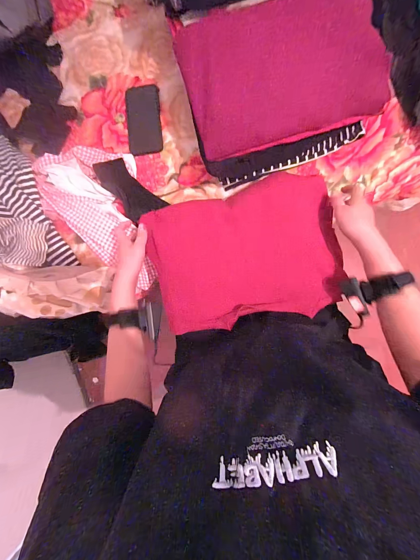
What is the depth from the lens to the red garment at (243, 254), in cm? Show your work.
Opposite edges: (157, 279), (336, 237)
Physical size across the view ≈ 36.6 cm
Size in the image = √((336 - 157)² + (279 - 237)²) = 184 px
Focal length ≈ 250 px
Depth = focal length · physical size / size in the image = 250 · 36.6 / 184 = 49.7 cm
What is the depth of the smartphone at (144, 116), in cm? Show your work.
Opposite edges: (140, 86), (146, 155)
Physical size across the view ≈ 16.2 cm
Size in the image = √((146 - 140)² + (155 - 86)²) = 69 px
Depth = focal length · physical size / size in the image = 250 · 16.2 / 69 = 58.7 cm
